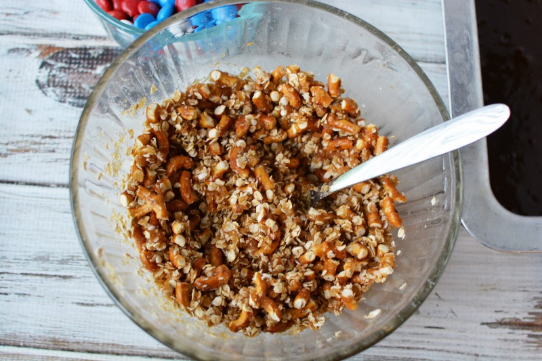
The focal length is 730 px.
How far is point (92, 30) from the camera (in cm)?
54.6
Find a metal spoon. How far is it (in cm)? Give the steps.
Location: (422, 147)
Edge pixels: (309, 196), (509, 110)
Size in the image = √((509 − 309)² + (196 − 110)²) = 218 px
Actual size ≈ 11.9 cm
Distance from the camera = focal length × actual size ÷ size in the image = 730 × 11.9 ÷ 218 = 39.8 cm
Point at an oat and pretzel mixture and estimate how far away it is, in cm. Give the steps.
Location: (259, 200)
Edge pixels: (150, 104), (365, 291)
Size in the image = √((365 − 150)² + (291 − 104)²) = 285 px
Actual size ≈ 17.7 cm
Distance from the camera = focal length × actual size ÷ size in the image = 730 × 17.7 ÷ 285 = 45.3 cm
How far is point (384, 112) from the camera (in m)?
0.486
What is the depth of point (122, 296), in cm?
42.2
